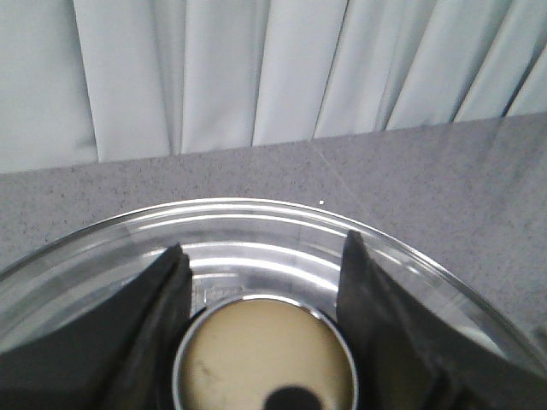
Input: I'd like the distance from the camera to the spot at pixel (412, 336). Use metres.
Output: Approximately 0.080 metres.
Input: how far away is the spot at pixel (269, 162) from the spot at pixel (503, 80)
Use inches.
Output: It's about 16.7 inches.
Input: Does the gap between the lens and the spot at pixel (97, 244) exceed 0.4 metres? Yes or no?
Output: no
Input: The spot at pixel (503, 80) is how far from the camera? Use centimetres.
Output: Around 67.8 centimetres.
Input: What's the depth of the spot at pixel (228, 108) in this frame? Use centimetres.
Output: Somewhere near 51.4 centimetres.
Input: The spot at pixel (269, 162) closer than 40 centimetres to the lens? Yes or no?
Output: no
